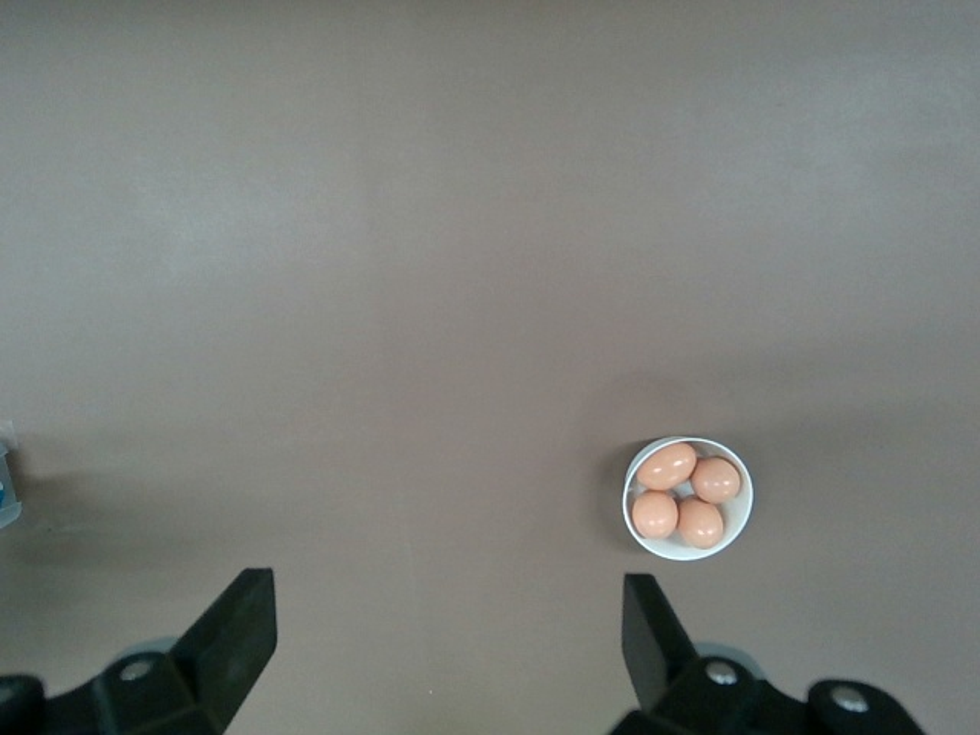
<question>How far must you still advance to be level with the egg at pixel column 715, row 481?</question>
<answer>About 36 cm</answer>
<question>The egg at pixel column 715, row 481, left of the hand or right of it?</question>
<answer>Right</answer>
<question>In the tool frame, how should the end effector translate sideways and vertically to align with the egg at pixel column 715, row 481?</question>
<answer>22 cm to the right, 8 cm down</answer>
